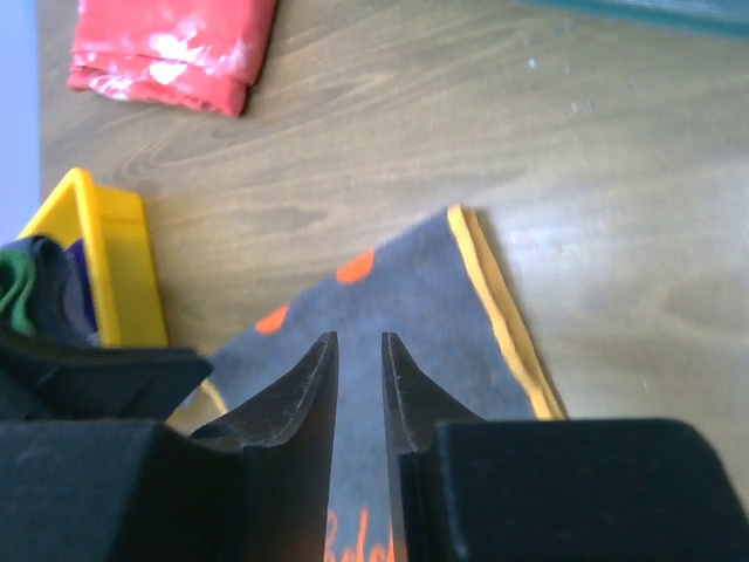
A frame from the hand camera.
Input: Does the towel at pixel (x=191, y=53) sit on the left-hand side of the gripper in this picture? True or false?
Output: True.
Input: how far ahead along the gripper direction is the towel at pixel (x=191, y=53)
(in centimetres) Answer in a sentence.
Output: Ignoring sideways offset, the towel at pixel (x=191, y=53) is ahead of the fingertips along the gripper's axis by 26.2 cm.
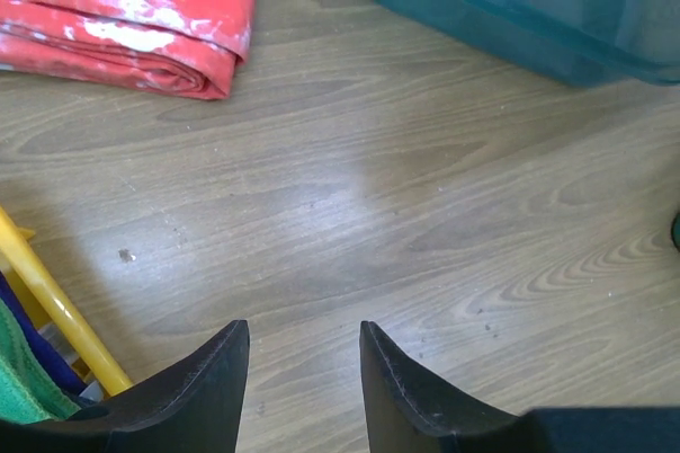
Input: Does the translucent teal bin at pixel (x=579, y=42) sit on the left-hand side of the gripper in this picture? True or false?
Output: False.
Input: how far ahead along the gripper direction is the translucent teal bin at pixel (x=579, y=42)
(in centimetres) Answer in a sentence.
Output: Ignoring sideways offset, the translucent teal bin at pixel (x=579, y=42) is ahead of the fingertips along the gripper's axis by 24.7 cm.
